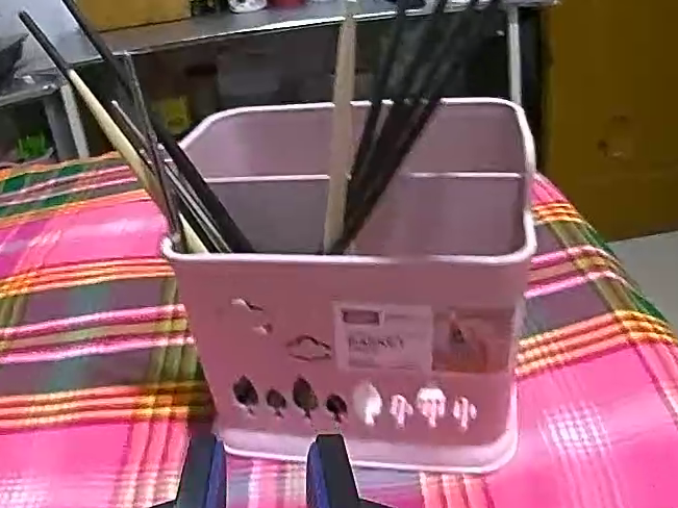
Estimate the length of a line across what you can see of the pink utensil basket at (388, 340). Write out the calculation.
Real size: about 13.5 cm
Edge pixels: (179, 285), (525, 285)
Apparent size = 525 - 179 = 346 px
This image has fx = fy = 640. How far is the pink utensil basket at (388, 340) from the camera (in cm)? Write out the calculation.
Depth = focal length * real size / apparent size = 640 * 13.5 / 346 = 25.0 cm
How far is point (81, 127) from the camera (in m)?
1.350
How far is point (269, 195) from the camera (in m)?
0.277
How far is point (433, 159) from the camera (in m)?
0.289
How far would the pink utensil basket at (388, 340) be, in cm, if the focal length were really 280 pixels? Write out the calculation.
Depth = focal length * real size / apparent size = 280 * 13.5 / 346 = 10.9 cm
